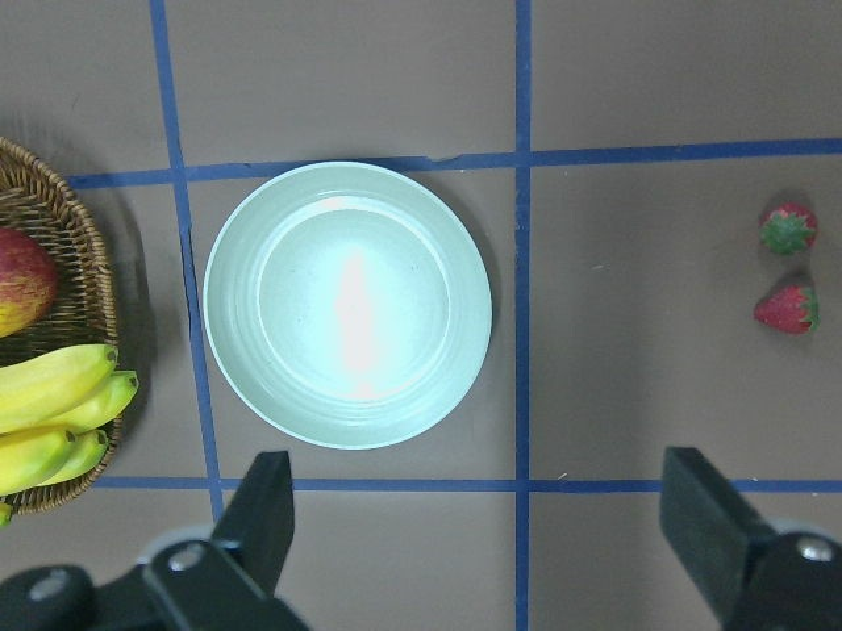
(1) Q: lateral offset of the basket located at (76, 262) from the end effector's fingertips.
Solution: 271 millimeters to the left
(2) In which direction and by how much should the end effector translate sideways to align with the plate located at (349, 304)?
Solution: 76 millimeters to the left
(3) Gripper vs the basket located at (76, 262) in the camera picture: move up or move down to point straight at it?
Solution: Up
